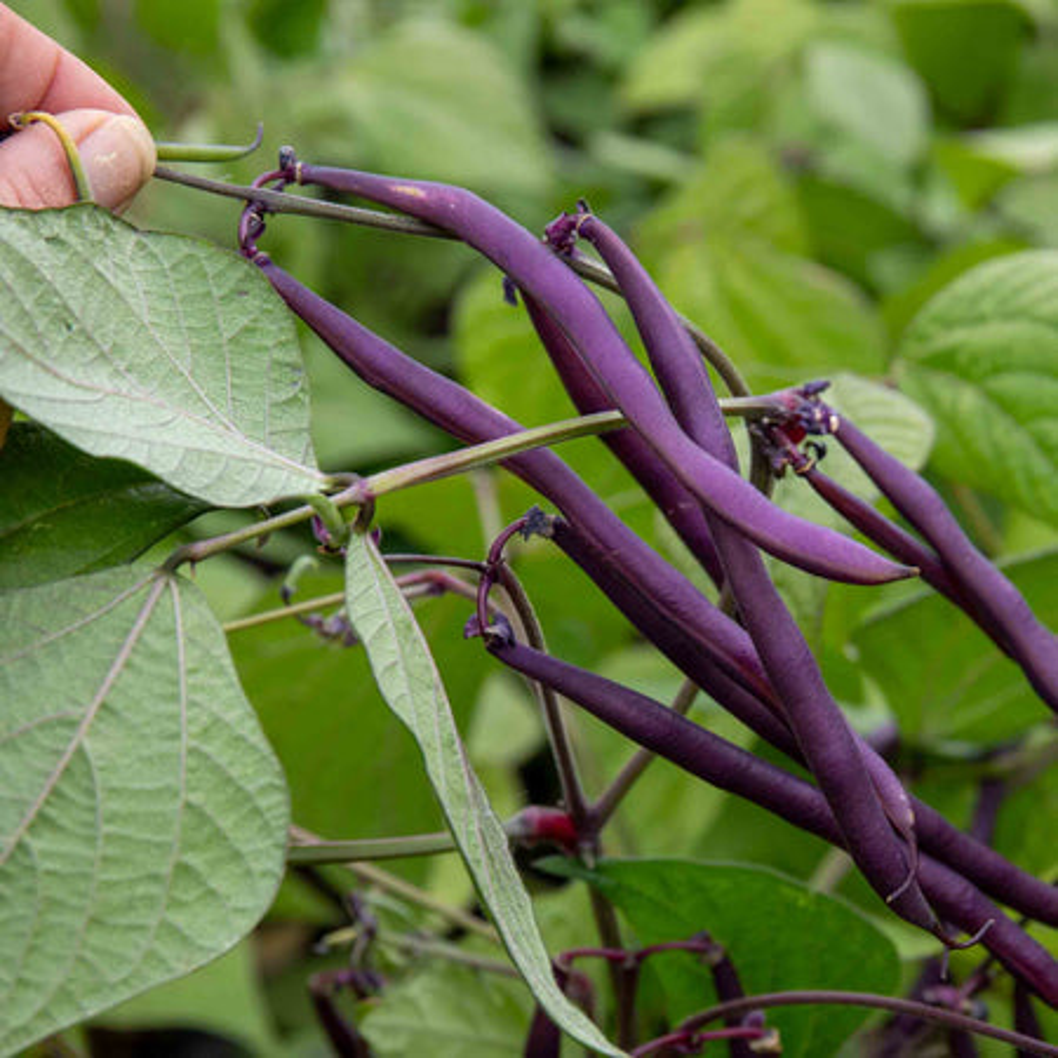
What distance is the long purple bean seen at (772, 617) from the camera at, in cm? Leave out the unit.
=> 38.8
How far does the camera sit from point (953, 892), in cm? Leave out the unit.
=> 42.7
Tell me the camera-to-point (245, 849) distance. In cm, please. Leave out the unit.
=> 38.0
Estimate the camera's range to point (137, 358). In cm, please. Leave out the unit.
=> 39.5
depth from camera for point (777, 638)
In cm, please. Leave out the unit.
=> 38.8
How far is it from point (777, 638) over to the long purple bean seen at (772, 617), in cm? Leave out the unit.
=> 0.4
